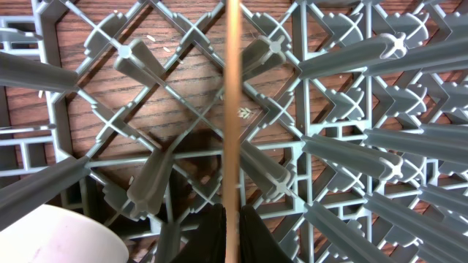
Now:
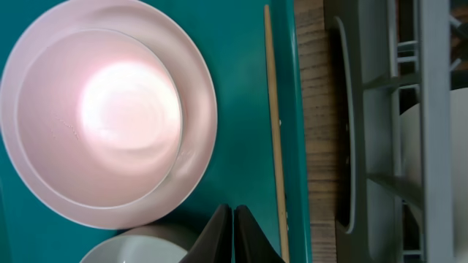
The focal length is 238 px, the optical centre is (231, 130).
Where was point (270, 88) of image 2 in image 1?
out of view
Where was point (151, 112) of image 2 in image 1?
out of view
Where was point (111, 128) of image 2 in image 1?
out of view
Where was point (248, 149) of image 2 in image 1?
out of view
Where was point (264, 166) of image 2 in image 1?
out of view
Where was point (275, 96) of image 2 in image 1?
out of view
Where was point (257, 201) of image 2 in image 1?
out of view
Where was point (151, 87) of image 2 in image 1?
out of view
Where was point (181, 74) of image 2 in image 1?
out of view
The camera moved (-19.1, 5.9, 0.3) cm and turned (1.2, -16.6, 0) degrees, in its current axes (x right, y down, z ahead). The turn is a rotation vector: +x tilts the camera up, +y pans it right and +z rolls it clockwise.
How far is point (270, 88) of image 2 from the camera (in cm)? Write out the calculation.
In image 1: out of view, so can't triangulate
Depth ~ 18.8 cm
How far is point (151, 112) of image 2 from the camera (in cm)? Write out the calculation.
In image 1: out of view, so can't triangulate
Depth ~ 19.5 cm
